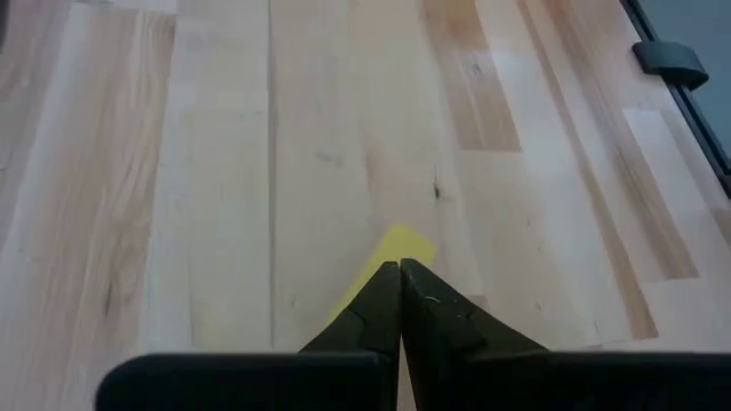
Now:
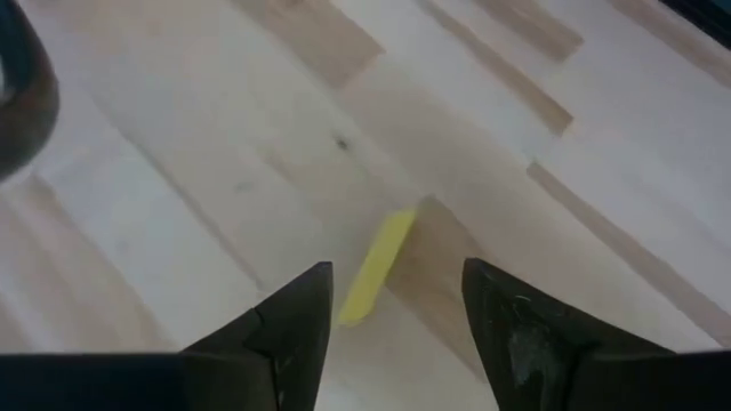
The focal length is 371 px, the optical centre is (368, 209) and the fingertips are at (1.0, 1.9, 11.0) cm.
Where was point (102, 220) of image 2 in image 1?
[190, 90]
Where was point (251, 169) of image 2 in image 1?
[346, 151]
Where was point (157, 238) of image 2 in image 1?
[219, 139]
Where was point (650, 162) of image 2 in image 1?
out of view
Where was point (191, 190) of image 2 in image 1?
[282, 127]
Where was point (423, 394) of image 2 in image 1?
out of view
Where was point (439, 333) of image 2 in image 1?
out of view
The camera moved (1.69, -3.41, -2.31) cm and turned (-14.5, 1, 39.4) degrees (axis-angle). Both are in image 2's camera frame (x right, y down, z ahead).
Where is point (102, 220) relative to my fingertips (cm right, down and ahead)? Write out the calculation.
Match in image 1: (190, 90)
Lens distortion: small
Corrected for the turn = (190, 90) rotated by (14.5, -1, -39.4) degrees = (99, 144)
Disparity in y = 144 − 220 = -76 px
Pixels from centre = 144 − 209 = -65 px
Depth = (focal length × move down − pixels from centre × move ahead) / disparity = (371 × (-3.41) − (-65) × (-2.31)) / (-76) = (-1265.11 − 150.15) / (-76) = -1415.26 / (-76) = 18.6 cm
Right of the camera ≈ -13.5 cm
Down from the camera ≈ 0.6 cm
Offset = (right, down, depth) − fingertips = (-13.5, 0.6, 18.6) − (1.0, 1.9, 11.0) = (-14.5, -1.3, 7.6) cm
If I closed now, would that point be between the fingertips? no
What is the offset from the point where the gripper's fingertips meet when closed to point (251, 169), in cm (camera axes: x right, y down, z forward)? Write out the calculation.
Match in image 1: (346, 151)
Lens distortion: small
Corrected for the turn = (346, 151) rotated by (14.5, -1, -39.4) degrees = (272, 88)
Disparity in y = 88 − 169 = -81 px
Pixels from centre = 88 − 209 = -121 px
Depth = (focal length × move down − pixels from centre × move ahead) / disparity = (371 × (-3.41) − (-121) × (-2.31)) / (-81) = (-1265.11 − 279.51) / (-81) = -1544.62 / (-81) = 19.1 cm
Right of the camera = (x − centre x) × depth / focal length = (251 − 368) × 19.1 / 371 = -6.0 cm
Down from the camera = (y − centre y) × depth / focal length = (169 − 209) × 19.1 / 371 = -2.1 cm
Offset = (right, down, depth) − fingertips = (-6.0, -2.1, 19.1) − (1.0, 1.9, 11.0) = (-7.0, -4.0, 8.1) cm
If I closed now, would that point be between the fingertips? no
